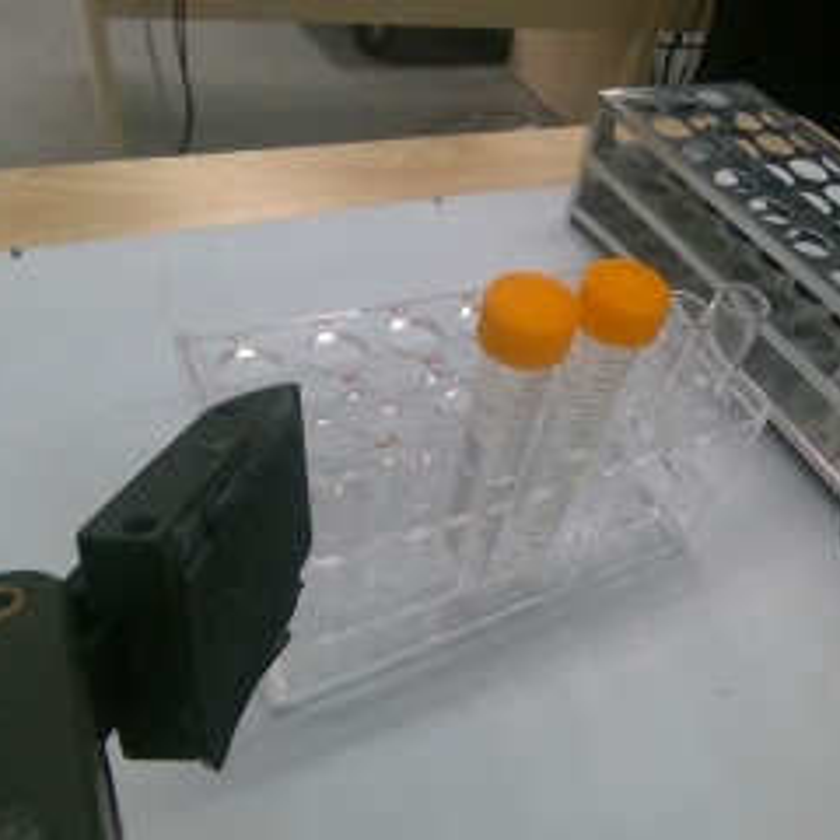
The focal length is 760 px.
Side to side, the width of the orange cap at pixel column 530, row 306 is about 0.020 meters.
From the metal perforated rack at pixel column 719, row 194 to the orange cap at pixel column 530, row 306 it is 0.195 meters.
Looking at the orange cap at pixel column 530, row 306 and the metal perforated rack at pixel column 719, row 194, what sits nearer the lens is the orange cap.
